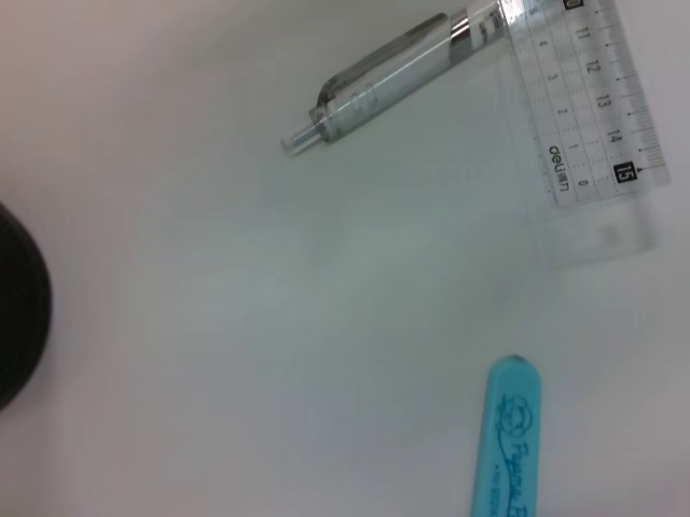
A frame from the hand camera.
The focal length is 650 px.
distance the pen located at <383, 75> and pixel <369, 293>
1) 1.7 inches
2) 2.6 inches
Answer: 2)
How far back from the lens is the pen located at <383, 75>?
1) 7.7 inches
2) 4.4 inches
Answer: 1)
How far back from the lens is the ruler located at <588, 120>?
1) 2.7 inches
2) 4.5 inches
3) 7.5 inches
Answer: 3)
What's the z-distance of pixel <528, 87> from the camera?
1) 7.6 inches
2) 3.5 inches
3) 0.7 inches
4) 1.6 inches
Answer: 1)
